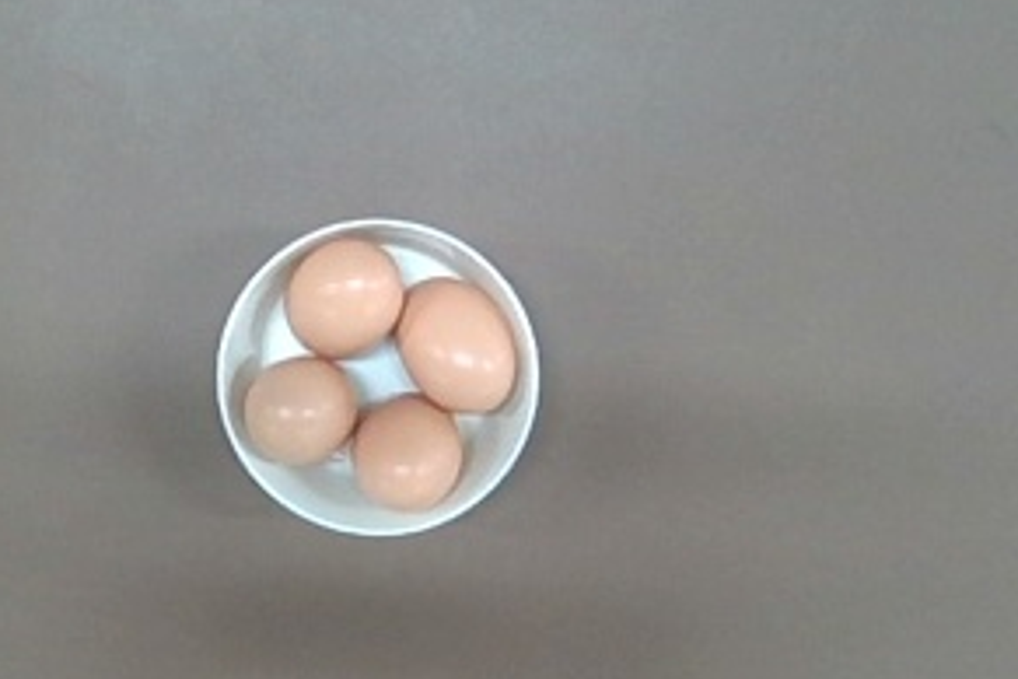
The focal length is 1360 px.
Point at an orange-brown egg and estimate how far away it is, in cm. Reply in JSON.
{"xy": [460, 348], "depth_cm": 50.1}
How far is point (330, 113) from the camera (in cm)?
53.0
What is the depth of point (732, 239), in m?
0.536
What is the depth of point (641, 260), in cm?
53.9
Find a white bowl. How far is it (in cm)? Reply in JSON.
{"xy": [320, 495], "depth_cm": 52.2}
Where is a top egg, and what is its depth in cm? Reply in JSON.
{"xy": [341, 295], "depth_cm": 49.7}
